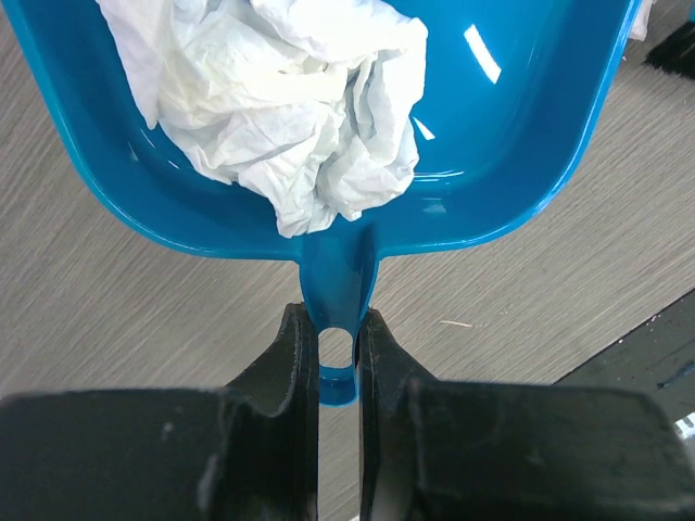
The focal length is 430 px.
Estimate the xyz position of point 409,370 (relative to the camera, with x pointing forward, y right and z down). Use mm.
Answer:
(89, 13, 22)

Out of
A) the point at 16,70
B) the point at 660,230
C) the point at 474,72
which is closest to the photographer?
the point at 474,72

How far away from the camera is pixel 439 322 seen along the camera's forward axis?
0.322 meters

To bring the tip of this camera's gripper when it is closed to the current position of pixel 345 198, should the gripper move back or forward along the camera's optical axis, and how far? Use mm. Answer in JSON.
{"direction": "back", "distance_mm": 52}

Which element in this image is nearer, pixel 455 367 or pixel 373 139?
pixel 373 139

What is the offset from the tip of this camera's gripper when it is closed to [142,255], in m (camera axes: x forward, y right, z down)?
(0.151, -0.142, -0.023)

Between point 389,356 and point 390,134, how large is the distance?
0.158ft

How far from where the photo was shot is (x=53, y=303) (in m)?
0.316

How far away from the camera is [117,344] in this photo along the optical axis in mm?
330

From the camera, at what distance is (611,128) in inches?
10.51

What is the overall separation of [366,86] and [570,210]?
0.816 ft

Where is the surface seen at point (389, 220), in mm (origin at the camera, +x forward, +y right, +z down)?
(114, 11, -11)

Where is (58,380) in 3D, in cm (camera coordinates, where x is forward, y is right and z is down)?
(34.3, -23.7, 9.6)

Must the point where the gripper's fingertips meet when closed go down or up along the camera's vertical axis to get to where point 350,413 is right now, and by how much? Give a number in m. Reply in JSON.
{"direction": "down", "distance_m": 0.107}

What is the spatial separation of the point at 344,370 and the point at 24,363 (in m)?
0.317

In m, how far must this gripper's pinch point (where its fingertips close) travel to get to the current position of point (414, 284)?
0.168

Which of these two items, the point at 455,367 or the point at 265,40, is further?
the point at 455,367

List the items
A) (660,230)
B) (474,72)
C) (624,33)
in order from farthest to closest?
(660,230) → (474,72) → (624,33)

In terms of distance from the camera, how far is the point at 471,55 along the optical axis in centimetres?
10.5

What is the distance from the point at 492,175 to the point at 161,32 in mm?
84

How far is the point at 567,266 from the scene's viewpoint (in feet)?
0.997

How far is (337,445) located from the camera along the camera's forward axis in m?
0.370

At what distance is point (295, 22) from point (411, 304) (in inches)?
10.11

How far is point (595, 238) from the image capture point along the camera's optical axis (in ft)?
0.970

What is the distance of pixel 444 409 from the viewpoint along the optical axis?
36mm

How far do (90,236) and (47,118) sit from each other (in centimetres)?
7.8

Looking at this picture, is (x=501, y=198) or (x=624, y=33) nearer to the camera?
(x=624, y=33)
